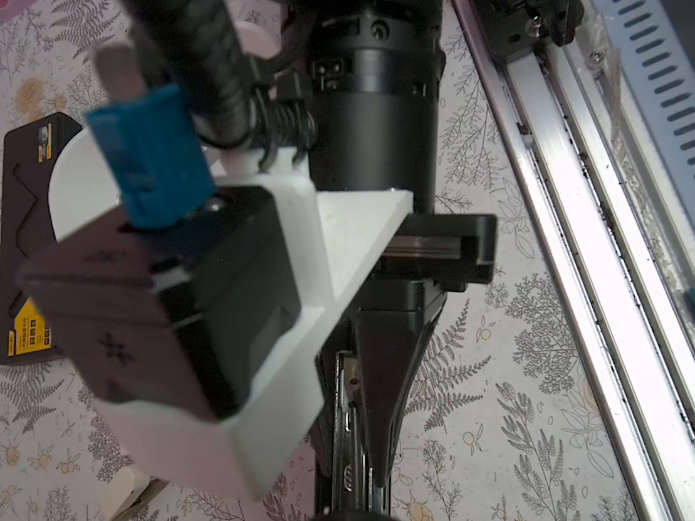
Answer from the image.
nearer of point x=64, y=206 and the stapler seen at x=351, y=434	The stapler seen at x=351, y=434
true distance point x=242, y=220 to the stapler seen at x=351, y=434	12.1 centimetres
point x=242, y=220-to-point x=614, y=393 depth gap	21.3 centimetres
